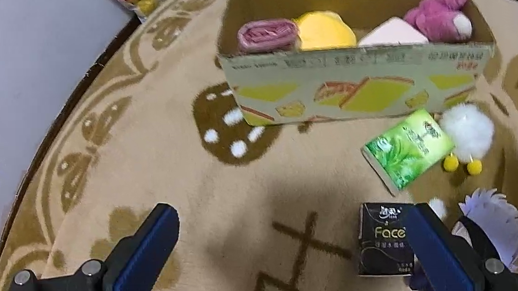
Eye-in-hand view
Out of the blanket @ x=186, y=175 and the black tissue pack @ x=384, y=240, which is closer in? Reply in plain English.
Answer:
Between the blanket @ x=186, y=175 and the black tissue pack @ x=384, y=240, the lens is nearest to the black tissue pack.
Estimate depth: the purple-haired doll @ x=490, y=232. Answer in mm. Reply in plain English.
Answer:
Measured from the camera, the purple-haired doll @ x=490, y=232 is 174 mm away.
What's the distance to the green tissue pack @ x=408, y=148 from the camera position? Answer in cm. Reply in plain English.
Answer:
The estimated depth of the green tissue pack @ x=408, y=148 from the camera is 24.3 cm.
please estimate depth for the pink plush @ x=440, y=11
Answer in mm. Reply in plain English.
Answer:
From the lens, the pink plush @ x=440, y=11 is about 248 mm away.
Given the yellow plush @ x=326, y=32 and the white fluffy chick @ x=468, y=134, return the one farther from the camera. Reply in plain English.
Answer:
From the camera's viewpoint, the farther of the yellow plush @ x=326, y=32 and the white fluffy chick @ x=468, y=134 is the yellow plush.
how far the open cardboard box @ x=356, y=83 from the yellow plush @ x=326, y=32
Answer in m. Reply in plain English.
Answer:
From the open cardboard box @ x=356, y=83 to the yellow plush @ x=326, y=32 it is 0.092 m.
